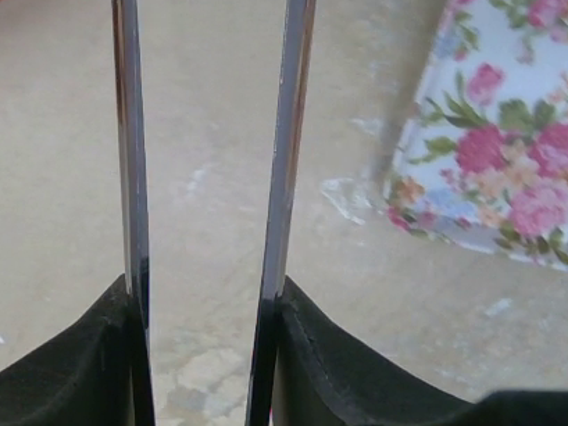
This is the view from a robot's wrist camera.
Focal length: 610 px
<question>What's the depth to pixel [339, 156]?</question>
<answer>Somewhere near 32.0 cm.</answer>
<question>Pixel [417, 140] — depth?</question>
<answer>Somewhere near 31.6 cm.</answer>
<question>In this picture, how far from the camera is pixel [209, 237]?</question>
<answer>33.3 cm.</answer>
